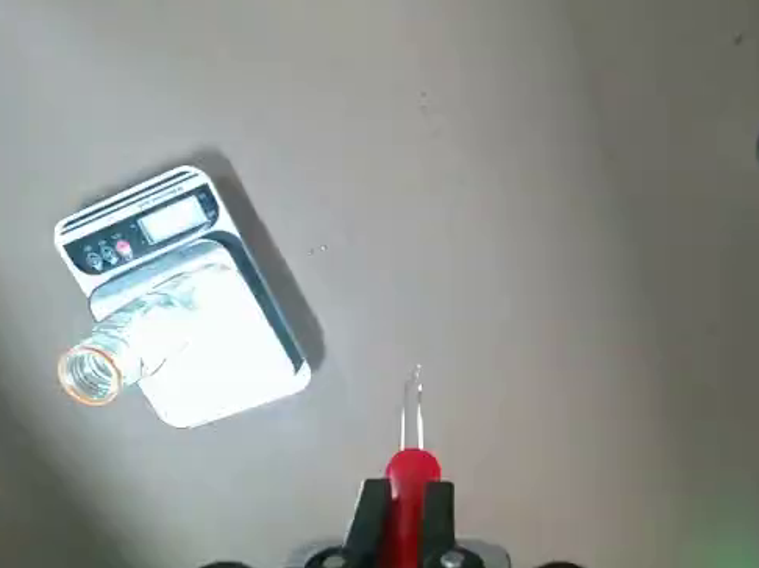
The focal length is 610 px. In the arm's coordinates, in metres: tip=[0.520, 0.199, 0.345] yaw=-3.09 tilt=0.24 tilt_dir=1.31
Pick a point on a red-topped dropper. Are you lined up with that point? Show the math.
Red-topped dropper: at (409, 486)
Going straight down, the gripper lands at: (466, 221)
Error right in the image: about -0.001 m
Error up in the image: about 0.005 m, ignoring height (the point only appears below the landing spot because of the viewpoint)
Image right, in the arm's axes = (cos(yaw), sin(yaw)) = (cos(-3.09), sin(-3.09)) = (-0.999, -0.052)
Image up, in the arm's axes = (-sin(yaw), cos(yaw)) = (0.052, -0.999)
Move = error right * image right + error up * image up = -0.001 * (-0.999, -0.052) + 0.005 * (0.052, -0.999) = (0.001, -0.005) m
Goal = tip + move = (0.520, 0.199) + (0.001, -0.005) = (0.521, 0.194) m
Distance to move = sqrt(0.001^2 + (-0.005)^2) = 0.005 m
Lined up (within 0.02 m)? 0.005 < 0.02, so yes
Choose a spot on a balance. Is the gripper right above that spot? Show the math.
Balance: at (181, 297)
Going straight down, the gripper lands at: (466, 221)
Error right in the image: about -0.222 m
Error up in the image: about -0.055 m
Image right, in the arm's axes = (cos(yaw), sin(yaw)) = (cos(-3.09), sin(-3.09)) = (-0.999, -0.052)
Image up, in the arm's axes = (-sin(yaw), cos(yaw)) = (0.052, -0.999)
Move = error right * image right + error up * image up = -0.222 * (-0.999, -0.052) + (-0.055) * (0.052, -0.999) = (0.219, 0.066) m
Goal = tip + move = (0.520, 0.199) + (0.219, 0.066) = (0.739, 0.265) m
Distance to move = sqrt(0.219^2 + 0.066^2) = 0.229 m
Lined up (within 0.02 m)? 0.229 >= 0.02, so no
